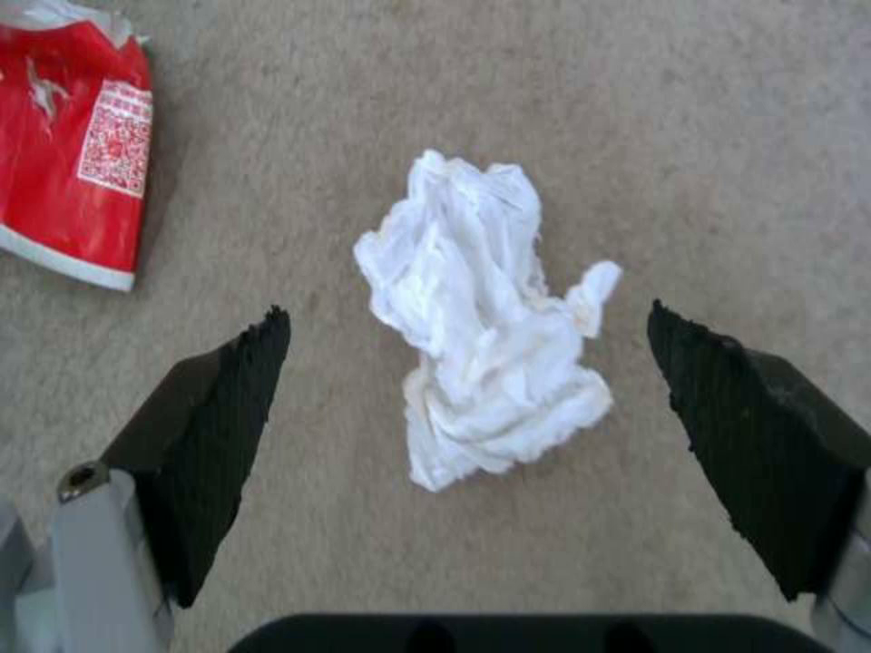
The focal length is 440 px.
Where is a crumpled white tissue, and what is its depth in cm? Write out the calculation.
Position in the image: (486, 318)
Edges: (394, 330), (621, 272)
Span in pixels = √((621 - 394)² + (330 - 272)²) = 234 px
Physical span ≈ 9.5 cm
Distance from the camera = focal length · physical span / span in pixels = 440 · 9.5 / 234 = 17.9 cm
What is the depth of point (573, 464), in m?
0.182
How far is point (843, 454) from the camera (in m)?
0.071
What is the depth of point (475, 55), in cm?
21.9
